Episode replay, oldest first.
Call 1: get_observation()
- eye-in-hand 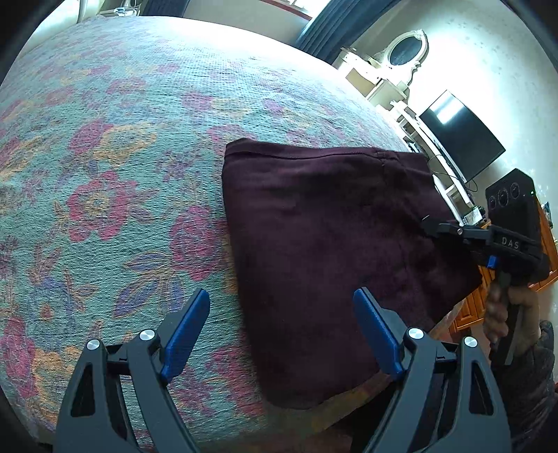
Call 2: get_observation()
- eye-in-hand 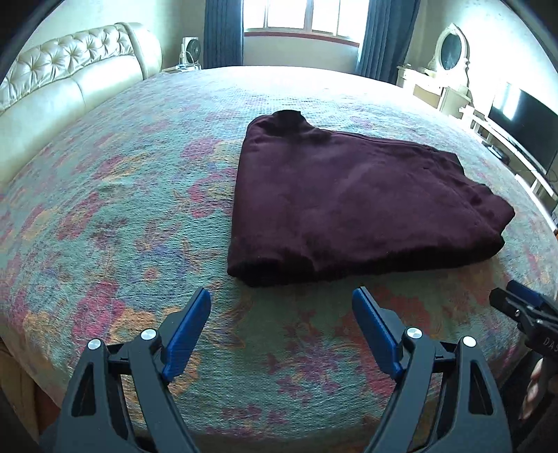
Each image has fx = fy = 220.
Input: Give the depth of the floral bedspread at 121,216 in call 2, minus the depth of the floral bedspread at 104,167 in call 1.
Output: 3.2 cm.
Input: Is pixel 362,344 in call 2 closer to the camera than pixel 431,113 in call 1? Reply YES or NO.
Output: YES.
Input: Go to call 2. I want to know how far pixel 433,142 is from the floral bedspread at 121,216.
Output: 60.5 cm.
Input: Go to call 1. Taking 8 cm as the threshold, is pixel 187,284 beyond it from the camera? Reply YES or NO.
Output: YES.
